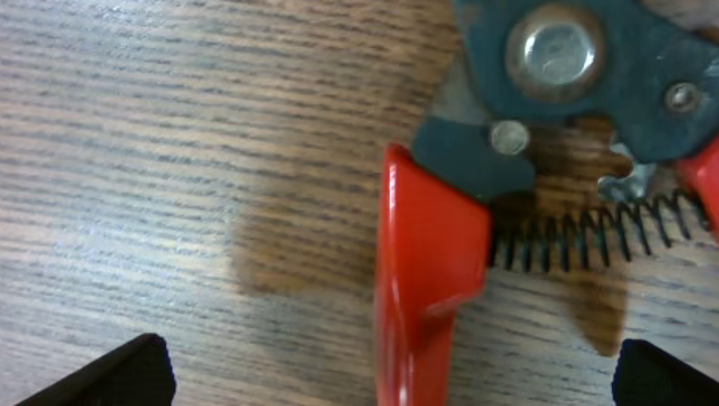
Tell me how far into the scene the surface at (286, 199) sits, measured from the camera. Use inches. 4.0
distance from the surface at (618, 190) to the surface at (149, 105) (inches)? 3.4
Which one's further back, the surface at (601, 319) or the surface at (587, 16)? surface at (601, 319)
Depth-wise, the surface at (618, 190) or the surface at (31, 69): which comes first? surface at (618, 190)
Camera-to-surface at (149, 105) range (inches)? 3.9
